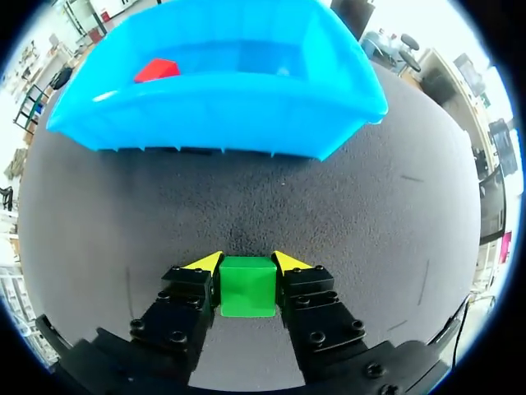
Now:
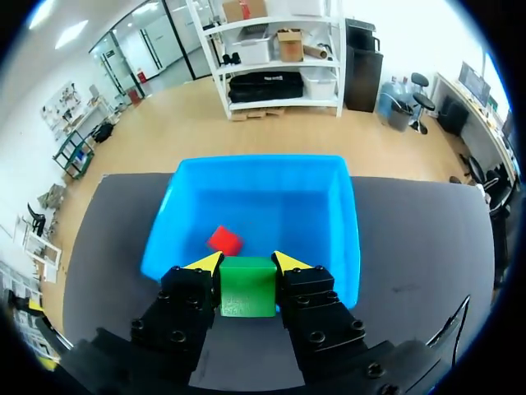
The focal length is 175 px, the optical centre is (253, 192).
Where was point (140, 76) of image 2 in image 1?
[103, 16]
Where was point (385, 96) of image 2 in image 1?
[369, 42]
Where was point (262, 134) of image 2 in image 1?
hidden
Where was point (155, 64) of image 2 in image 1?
[121, 1]
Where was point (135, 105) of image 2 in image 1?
[95, 43]
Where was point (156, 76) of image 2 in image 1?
[121, 12]
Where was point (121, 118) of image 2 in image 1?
[80, 61]
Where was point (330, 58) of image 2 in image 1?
out of view
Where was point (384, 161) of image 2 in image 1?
hidden
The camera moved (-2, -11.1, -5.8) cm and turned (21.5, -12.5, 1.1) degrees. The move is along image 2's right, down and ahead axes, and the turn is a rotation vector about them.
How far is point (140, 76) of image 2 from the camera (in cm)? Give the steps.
Match in image 1: (103, 16)
Lens distortion: too large to triangulate
Estimated depth ≈ 255.2 cm
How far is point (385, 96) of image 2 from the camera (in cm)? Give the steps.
Match in image 1: (369, 42)
Lens distortion: too large to triangulate
Estimated depth ≈ 116.9 cm
